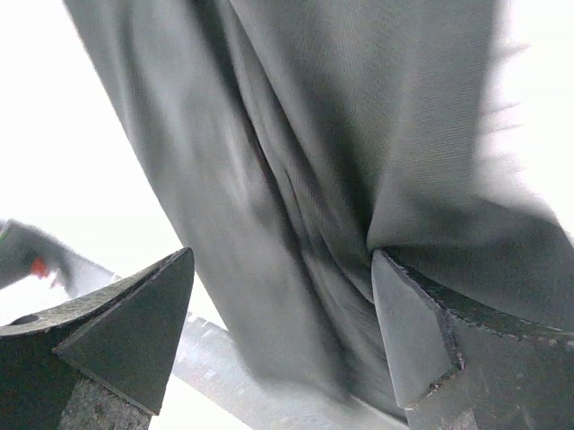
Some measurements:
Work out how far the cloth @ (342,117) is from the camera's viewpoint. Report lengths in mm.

131 millimeters.

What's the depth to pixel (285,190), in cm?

15.6 centimeters.

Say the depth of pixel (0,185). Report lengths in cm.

43.0 centimeters.

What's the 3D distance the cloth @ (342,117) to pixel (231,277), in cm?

12.4 centimeters.

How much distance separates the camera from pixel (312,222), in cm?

15.5 centimeters.

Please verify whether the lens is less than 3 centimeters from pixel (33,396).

Nope.

